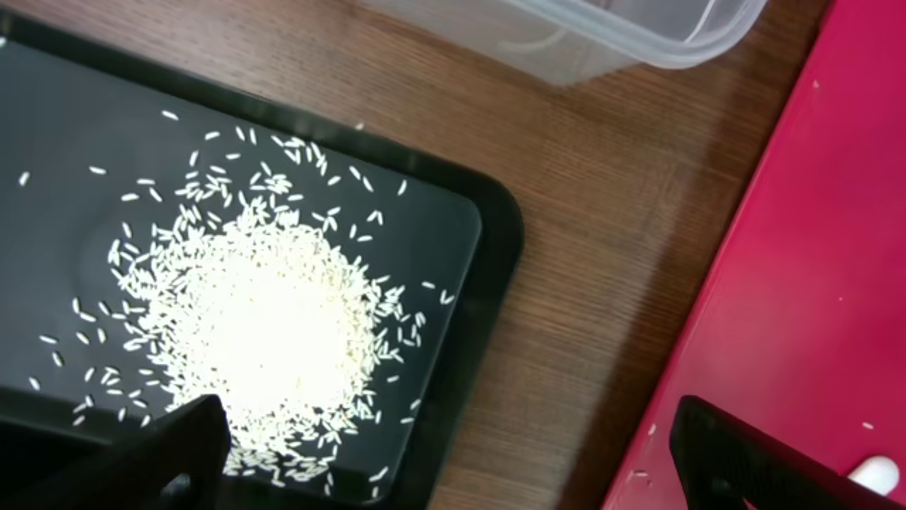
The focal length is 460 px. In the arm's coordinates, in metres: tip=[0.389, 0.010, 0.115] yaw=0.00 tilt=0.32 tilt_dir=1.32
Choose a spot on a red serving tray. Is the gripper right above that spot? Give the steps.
Red serving tray: pixel (790, 352)
Spot straight below the gripper: (430, 289)
Error right in the picture ~ 0.191 m
Error up in the picture ~ -0.037 m
Picture right, in the arm's axes = (cos(yaw), sin(yaw)) = (cos(0.00), sin(0.00)) = (1.000, 0.000)
Picture up, in the arm's axes = (-sin(yaw), cos(yaw)) = (0.000, 1.000)
Move = error right * picture right + error up * picture up = 0.191 * (1.000, 0.000) + (-0.037) * (0.000, 1.000) = (0.191, -0.037) m
Goal = tip + move = (0.389, 0.010) + (0.191, -0.037) = (0.580, -0.027) m
Distance to move = sqrt(0.191**2 + (-0.037)**2) = 0.195 m
Lined up (within 0.02 m)? 0.195 >= 0.02, so no
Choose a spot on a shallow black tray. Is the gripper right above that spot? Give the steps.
Shallow black tray: pixel (467, 193)
Spot straight below the gripper: (430, 289)
Error right in the picture ~ 0.017 m
Error up in the picture ~ 0.045 m
Picture right, in the arm's axes = (cos(yaw), sin(yaw)) = (cos(0.00), sin(0.00)) = (1.000, 0.000)
Picture up, in the arm's axes = (-sin(yaw), cos(yaw)) = (0.000, 1.000)
Move = error right * picture right + error up * picture up = 0.017 * (1.000, 0.000) + 0.045 * (0.000, 1.000) = (0.017, 0.045) m
Goal = tip + move = (0.389, 0.010) + (0.017, 0.045) = (0.406, 0.055) m
Distance to move = sqrt(0.017**2 + 0.045**2) = 0.048 m
Lined up (within 0.02 m)? 0.048 >= 0.02, so no
